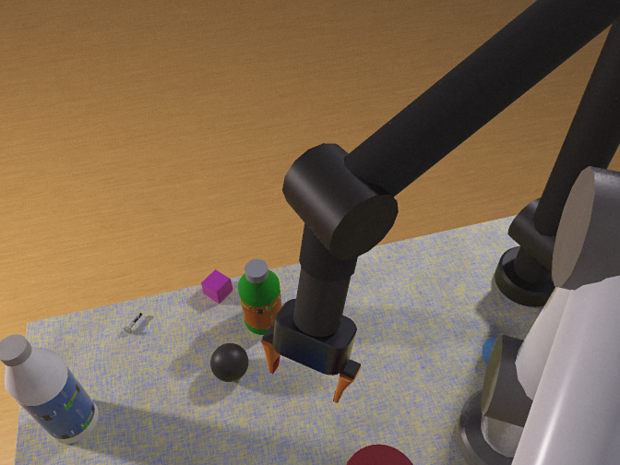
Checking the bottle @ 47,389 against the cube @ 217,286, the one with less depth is the bottle.
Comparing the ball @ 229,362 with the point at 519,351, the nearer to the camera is the point at 519,351.
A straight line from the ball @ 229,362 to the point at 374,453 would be 22.2 centimetres long.
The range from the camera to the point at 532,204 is 73.2 centimetres.
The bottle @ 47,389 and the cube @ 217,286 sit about 26.9 centimetres from each other.
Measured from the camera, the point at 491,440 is 62.2 centimetres away.
